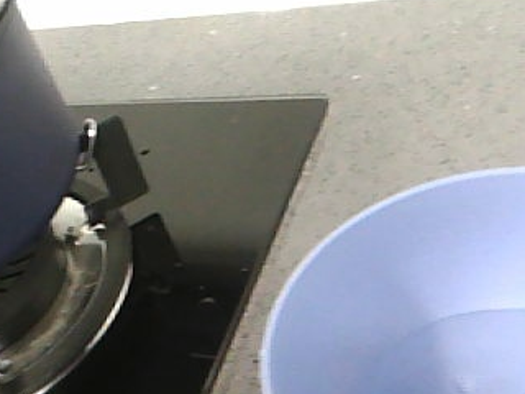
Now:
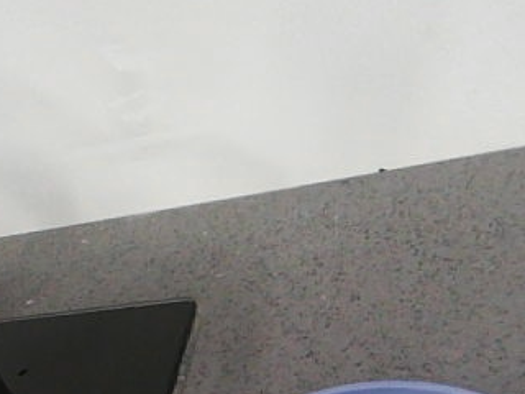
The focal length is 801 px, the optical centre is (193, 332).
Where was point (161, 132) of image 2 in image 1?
out of view
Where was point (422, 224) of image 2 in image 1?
out of view
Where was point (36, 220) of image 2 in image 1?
[164, 7]
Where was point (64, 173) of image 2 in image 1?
out of view
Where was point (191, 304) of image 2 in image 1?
[323, 102]
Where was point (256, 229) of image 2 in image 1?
[400, 33]
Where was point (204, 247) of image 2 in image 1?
[341, 48]
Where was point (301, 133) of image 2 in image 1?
out of view
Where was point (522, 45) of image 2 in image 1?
out of view
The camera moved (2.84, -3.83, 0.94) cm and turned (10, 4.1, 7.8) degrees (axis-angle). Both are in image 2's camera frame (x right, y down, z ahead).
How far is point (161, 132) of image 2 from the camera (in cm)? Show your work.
Same point in image 1: out of view, so can't triangulate
Depth ~ 51.3 cm
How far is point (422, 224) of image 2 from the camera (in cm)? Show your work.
Same point in image 1: out of view, so can't triangulate
Depth ~ 45.1 cm
